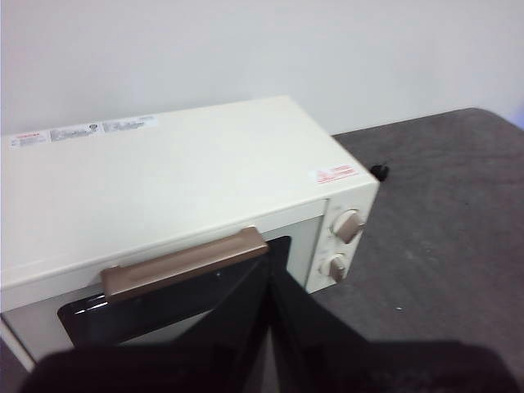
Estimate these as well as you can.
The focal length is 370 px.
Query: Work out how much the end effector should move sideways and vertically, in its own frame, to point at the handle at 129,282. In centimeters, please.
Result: left by 11, down by 9
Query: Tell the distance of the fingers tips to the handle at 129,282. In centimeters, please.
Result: 20
